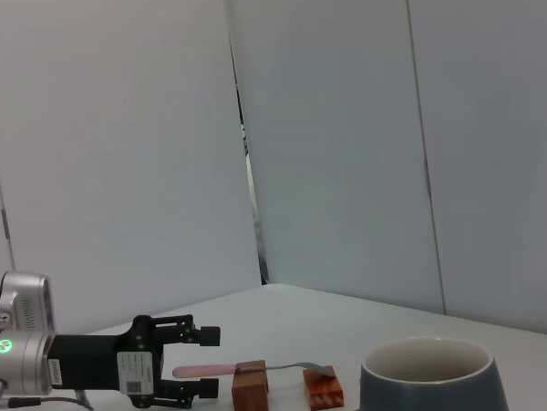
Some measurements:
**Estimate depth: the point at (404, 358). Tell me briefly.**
Somewhere near 367 millimetres.

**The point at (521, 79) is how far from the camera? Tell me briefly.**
578 millimetres or so.

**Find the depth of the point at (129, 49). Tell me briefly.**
Roughly 915 millimetres from the viewpoint.

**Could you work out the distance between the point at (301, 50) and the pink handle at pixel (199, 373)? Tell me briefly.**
My estimate is 531 millimetres.

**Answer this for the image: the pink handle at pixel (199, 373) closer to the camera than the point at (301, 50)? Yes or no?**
Yes

